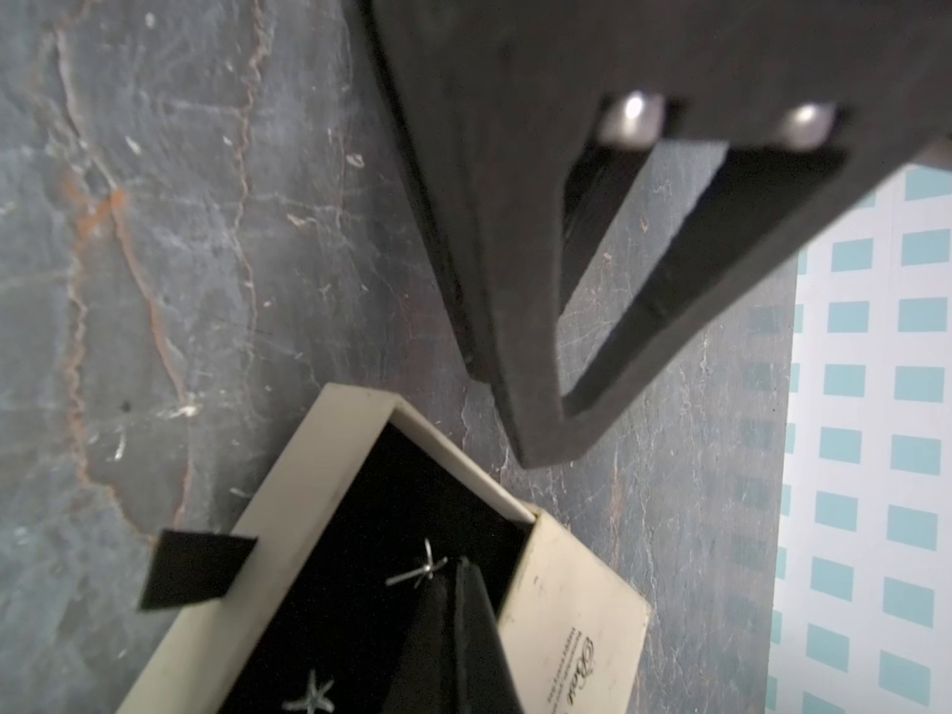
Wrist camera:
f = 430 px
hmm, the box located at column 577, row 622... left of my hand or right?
Confirmed: right.
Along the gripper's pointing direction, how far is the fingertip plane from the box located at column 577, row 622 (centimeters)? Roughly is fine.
Roughly 2 centimeters.
